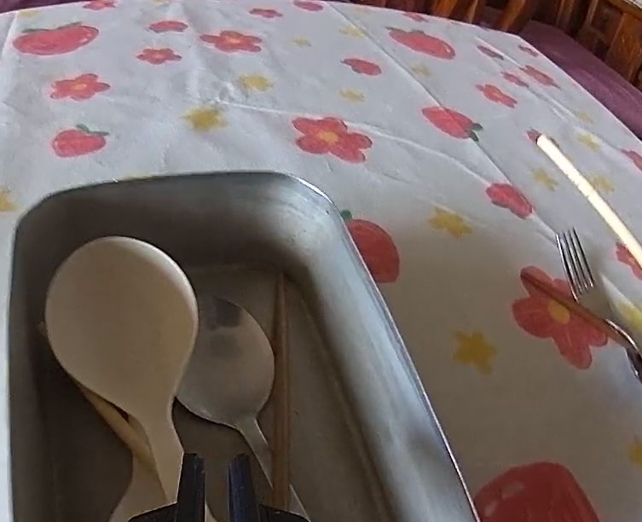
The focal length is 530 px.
Tell me the distance from the viewpoint to the brown chopstick at (280, 391). I need it in cm. Answer in JSON.
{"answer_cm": 20.3}
Tell me the distance from the viewpoint to the metal tray at (390, 340). I need it in cm. Answer in JSON.
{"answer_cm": 16.9}
Tell me the distance from the viewpoint to the point at (54, 118). I need it in cm. Answer in JSON.
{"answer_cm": 31.0}
Tell me the distance from the viewpoint to the white spoon at (125, 323). I need it in cm. Answer in JSON.
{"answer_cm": 17.4}
Tell me the distance from the viewpoint to the metal spoon at (228, 366). I need it in cm. Answer in JSON.
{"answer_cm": 19.4}
Tell me the distance from the viewpoint to the point at (5, 186). I need it in cm. Answer in JSON.
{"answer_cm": 25.5}
How far does the camera sit from the point at (222, 354), in cm? Answer in JSON.
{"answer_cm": 19.5}
The point at (15, 291) is how far from the camera, in cm? Answer in JSON.
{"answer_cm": 14.9}
